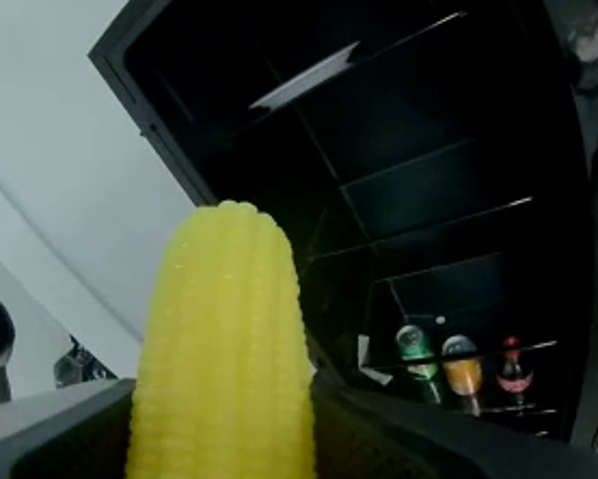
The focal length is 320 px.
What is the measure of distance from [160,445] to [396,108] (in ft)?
1.948

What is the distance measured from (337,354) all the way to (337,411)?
1.472ft

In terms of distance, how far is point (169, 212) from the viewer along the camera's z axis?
0.717m

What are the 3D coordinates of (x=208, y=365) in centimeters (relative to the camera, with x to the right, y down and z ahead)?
(-2.2, 3.2, 7.6)

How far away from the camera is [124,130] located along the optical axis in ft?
2.069

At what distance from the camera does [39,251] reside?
551 millimetres

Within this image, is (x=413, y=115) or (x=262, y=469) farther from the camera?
(x=413, y=115)

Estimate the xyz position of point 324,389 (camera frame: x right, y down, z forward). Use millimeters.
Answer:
(8, 43, 90)

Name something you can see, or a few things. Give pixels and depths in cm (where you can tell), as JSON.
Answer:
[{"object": "bottles", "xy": [463, 365]}, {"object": "fridge", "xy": [372, 145], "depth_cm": 59.8}]

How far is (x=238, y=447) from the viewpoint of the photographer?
7.1cm

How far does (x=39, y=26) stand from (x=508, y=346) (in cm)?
106.2

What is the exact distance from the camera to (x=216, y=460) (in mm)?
67

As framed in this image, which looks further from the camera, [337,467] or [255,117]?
[255,117]

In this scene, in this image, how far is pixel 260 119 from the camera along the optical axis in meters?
0.437

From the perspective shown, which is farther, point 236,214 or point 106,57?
point 106,57

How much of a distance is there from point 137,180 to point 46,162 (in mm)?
204

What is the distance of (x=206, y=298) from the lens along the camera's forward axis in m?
0.087

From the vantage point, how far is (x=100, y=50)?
270mm
